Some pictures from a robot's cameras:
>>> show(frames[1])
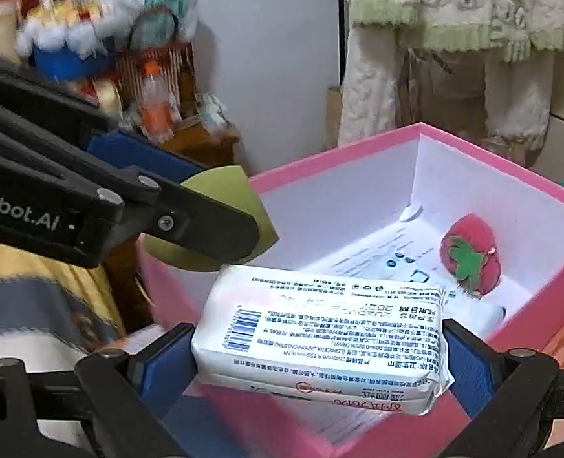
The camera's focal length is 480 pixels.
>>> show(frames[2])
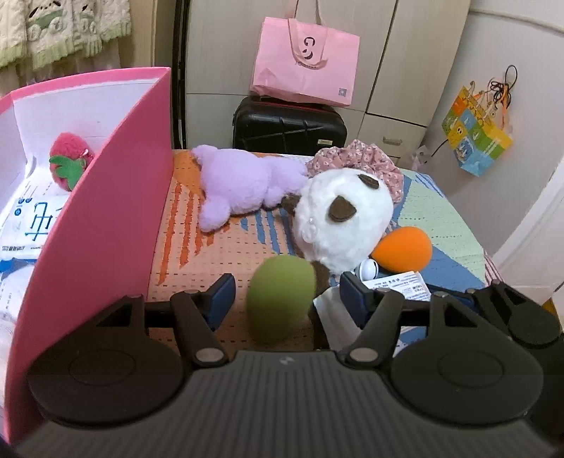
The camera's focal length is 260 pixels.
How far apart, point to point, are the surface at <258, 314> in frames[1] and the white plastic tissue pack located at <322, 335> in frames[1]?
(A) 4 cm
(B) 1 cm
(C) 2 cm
C
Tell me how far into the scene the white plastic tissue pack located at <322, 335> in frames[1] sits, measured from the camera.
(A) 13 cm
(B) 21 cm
A
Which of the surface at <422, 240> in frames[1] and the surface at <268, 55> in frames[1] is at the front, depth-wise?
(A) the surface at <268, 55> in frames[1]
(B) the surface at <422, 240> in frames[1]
B
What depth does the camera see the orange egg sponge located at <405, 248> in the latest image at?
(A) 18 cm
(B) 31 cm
A
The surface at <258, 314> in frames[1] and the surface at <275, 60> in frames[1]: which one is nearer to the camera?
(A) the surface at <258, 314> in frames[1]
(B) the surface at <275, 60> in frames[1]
A
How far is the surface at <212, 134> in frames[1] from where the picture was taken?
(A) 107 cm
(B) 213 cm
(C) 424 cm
A
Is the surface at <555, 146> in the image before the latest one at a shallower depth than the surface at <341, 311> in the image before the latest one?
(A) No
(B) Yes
A
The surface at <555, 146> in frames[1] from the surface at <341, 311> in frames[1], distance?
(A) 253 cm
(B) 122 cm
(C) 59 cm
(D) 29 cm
B
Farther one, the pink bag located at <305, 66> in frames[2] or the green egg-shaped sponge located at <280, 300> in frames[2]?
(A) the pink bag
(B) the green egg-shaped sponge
A
